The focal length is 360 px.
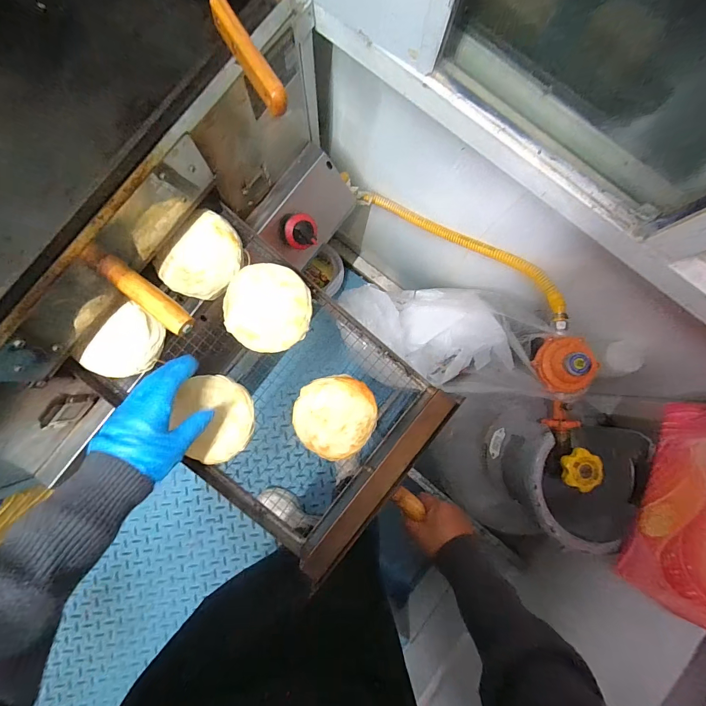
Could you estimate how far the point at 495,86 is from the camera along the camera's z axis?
409mm

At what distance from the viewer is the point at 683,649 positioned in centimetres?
51.6

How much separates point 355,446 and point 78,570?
29.4 cm

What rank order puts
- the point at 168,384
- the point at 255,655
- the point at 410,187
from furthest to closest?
the point at 410,187
the point at 255,655
the point at 168,384

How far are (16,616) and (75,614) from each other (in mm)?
1151

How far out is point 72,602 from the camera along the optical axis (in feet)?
3.433

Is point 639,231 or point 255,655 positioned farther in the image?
point 255,655

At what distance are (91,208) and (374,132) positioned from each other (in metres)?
0.443

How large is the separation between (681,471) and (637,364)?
217 mm

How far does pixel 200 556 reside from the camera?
1083 millimetres

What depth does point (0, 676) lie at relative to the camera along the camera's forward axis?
238 millimetres

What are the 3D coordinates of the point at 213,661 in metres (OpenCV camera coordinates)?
(-0.174, 0.384, 0.447)

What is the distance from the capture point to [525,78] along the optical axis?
39.1 centimetres

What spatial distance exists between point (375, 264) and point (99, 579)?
4.114 ft

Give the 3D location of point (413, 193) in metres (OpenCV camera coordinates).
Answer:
(0.115, -0.303, 0.685)

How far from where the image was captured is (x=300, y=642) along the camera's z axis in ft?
1.551

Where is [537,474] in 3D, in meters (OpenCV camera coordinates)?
(0.240, 0.159, 0.469)

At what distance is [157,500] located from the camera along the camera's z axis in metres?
1.078

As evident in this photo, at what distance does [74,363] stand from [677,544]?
28.51 inches

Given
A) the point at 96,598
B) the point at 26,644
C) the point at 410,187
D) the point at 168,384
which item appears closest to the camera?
the point at 26,644

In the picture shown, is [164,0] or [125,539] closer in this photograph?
[164,0]

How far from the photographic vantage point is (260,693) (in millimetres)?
437

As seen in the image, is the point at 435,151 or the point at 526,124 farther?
the point at 435,151
